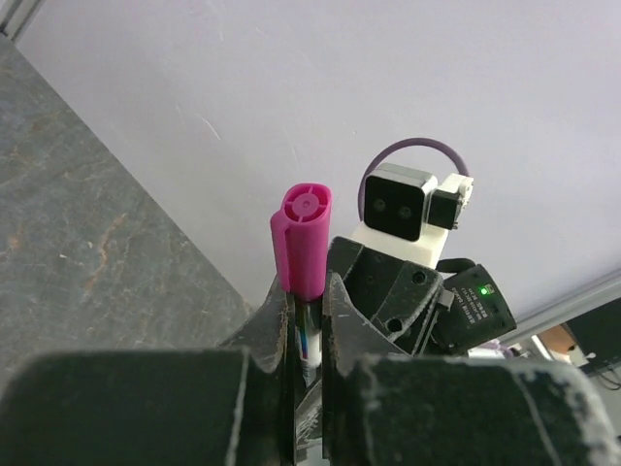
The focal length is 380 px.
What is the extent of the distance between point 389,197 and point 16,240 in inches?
18.91

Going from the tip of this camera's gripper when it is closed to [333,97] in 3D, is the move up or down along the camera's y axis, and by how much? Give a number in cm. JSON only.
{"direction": "up", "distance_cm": 24.9}

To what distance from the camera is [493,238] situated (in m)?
0.70

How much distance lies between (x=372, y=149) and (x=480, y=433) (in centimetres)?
65.9

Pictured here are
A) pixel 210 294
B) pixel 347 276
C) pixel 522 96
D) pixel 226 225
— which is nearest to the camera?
pixel 347 276

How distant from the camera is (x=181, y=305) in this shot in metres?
0.63

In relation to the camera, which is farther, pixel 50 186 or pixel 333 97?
pixel 333 97

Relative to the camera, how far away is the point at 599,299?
0.73 metres

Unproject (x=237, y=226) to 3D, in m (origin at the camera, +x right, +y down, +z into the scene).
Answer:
(-0.157, -0.014, 0.755)

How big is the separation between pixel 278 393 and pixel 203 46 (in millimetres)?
702

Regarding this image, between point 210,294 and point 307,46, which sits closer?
point 307,46

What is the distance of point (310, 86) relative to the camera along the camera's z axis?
63.9 cm

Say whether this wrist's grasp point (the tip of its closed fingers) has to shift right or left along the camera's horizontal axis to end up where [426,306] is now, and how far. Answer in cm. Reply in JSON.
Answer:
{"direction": "right", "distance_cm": 6.4}

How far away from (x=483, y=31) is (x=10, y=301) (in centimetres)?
72.8

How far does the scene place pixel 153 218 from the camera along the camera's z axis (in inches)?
27.19

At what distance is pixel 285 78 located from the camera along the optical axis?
25.26 inches

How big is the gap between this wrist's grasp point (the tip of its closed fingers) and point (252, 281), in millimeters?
665

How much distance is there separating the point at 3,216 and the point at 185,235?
0.30m

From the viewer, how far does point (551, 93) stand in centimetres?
59.4

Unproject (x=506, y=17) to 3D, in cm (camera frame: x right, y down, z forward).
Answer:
(28.4, -32.2, 56.1)

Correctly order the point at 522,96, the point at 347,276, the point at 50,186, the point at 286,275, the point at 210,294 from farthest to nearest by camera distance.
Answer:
the point at 210,294, the point at 522,96, the point at 50,186, the point at 347,276, the point at 286,275

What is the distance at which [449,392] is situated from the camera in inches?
1.30

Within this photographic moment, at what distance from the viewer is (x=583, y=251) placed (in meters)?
0.69

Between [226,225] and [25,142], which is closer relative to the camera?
[25,142]

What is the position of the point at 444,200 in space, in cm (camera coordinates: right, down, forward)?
(8.1, -2.1, 24.1)

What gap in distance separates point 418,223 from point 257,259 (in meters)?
0.57

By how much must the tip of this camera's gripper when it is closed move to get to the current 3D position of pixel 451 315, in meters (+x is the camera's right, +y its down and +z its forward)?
(0.106, 0.043, 0.143)
